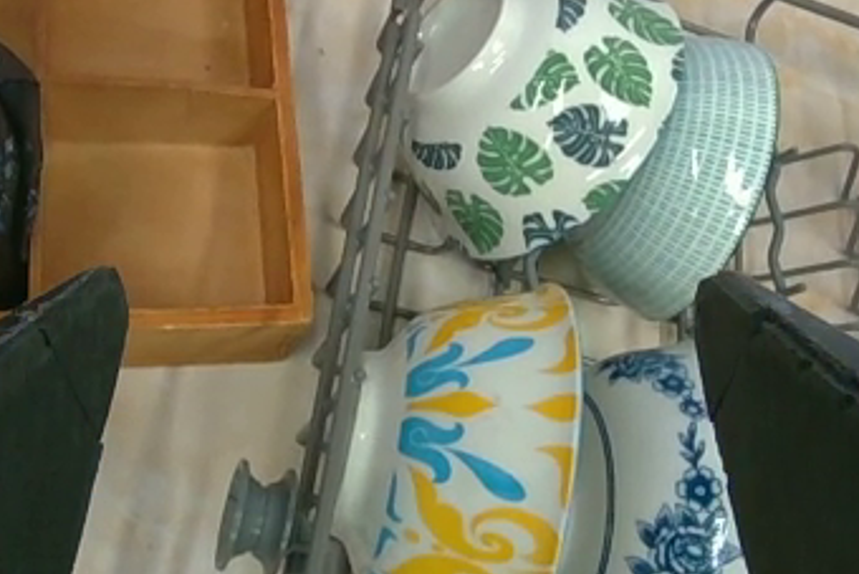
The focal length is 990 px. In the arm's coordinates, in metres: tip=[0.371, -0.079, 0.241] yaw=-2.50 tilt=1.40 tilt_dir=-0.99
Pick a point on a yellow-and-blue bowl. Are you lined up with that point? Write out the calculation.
Yellow-and-blue bowl: pixel (468, 474)
Going straight down, the gripper lands at: (257, 489)
Offset right in the picture ≈ 0.048 m
Offset up in the picture ≈ 0.000 m
Picture right, in the arm's axes = (cos(yaw), sin(yaw)) = (cos(-2.50), sin(-2.50)) = (-0.801, -0.598)
Picture up, in the arm's axes = (-sin(yaw), cos(yaw)) = (0.598, -0.801)
Move = offset right · picture right + offset up · picture up = 0.048 · (-0.801, -0.598) + 0.000 · (0.598, -0.801) = (-0.038, -0.029) m
Goal = tip + move = (0.371, -0.079) + (-0.038, -0.029) = (0.333, -0.108) m
Length of the move = √((-0.038)² + (-0.029)²) = 0.048 m
Lined up (within 0.02 m)? 0.048 ≥ 0.02, so no
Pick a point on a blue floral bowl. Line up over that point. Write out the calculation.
Blue floral bowl: pixel (670, 537)
Going straight down, the gripper lands at: (257, 489)
Offset right in the picture ≈ 0.108 m
Offset up in the picture ≈ -0.011 m
Picture right, in the arm's axes = (cos(yaw), sin(yaw)) = (cos(-2.50), sin(-2.50)) = (-0.801, -0.598)
Picture up, in the arm's axes = (-sin(yaw), cos(yaw)) = (0.598, -0.801)
Move = offset right · picture right + offset up · picture up = 0.108 · (-0.801, -0.598) + (-0.011) · (0.598, -0.801) = (-0.093, -0.056) m
Goal = tip + move = (0.371, -0.079) + (-0.093, -0.056) = (0.278, -0.135) m
Length of the move = √((-0.093)² + (-0.056)²) = 0.109 m
Already lined up (within 0.02 m)? 0.109 ≥ 0.02, so no
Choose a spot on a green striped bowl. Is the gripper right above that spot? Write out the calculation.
Green striped bowl: pixel (701, 170)
Going straight down, the gripper lands at: (257, 489)
Offset right in the picture ≈ 0.135 m
Offset up in the picture ≈ 0.106 m
Picture right, in the arm's axes = (cos(yaw), sin(yaw)) = (cos(-2.50), sin(-2.50)) = (-0.801, -0.598)
Picture up, in the arm's axes = (-sin(yaw), cos(yaw)) = (0.598, -0.801)
Move = offset right · picture right + offset up · picture up = 0.135 · (-0.801, -0.598) + 0.106 · (0.598, -0.801) = (-0.045, -0.166) m
Goal = tip + move = (0.371, -0.079) + (-0.045, -0.166) = (0.326, -0.245) m
Length of the move = √((-0.045)² + (-0.166)²) = 0.172 m
Lined up (within 0.02 m)? 0.172 ≥ 0.02, so no
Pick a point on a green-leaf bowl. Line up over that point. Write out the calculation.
Green-leaf bowl: pixel (544, 107)
Going straight down, the gripper lands at: (257, 489)
Offset right in the picture ≈ 0.080 m
Offset up in the picture ≈ 0.120 m
Picture right, in the arm's axes = (cos(yaw), sin(yaw)) = (cos(-2.50), sin(-2.50)) = (-0.801, -0.598)
Picture up, in the arm's axes = (-sin(yaw), cos(yaw)) = (0.598, -0.801)
Move = offset right · picture right + offset up · picture up = 0.080 · (-0.801, -0.598) + 0.120 · (0.598, -0.801) = (0.008, -0.144) m
Goal = tip + move = (0.371, -0.079) + (0.008, -0.144) = (0.379, -0.223) m
Length of the move = √(0.008² + (-0.144)²) = 0.144 m
Already lined up (within 0.02 m)? 0.144 ≥ 0.02, so no
